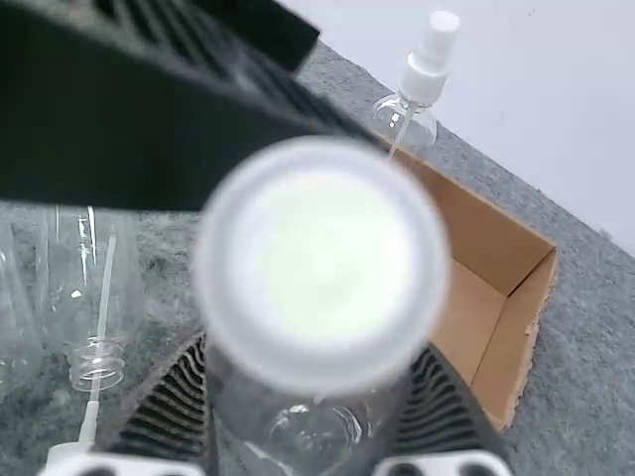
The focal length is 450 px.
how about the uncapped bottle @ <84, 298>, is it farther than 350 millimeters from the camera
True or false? False
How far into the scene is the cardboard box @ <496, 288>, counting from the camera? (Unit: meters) 0.328 meters
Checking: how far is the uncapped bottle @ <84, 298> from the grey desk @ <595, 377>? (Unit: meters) 0.319 meters
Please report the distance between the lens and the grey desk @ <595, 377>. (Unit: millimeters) 303 millimeters
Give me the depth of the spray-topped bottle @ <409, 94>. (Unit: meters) 0.243 meters
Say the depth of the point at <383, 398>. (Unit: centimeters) 9.8 centimeters
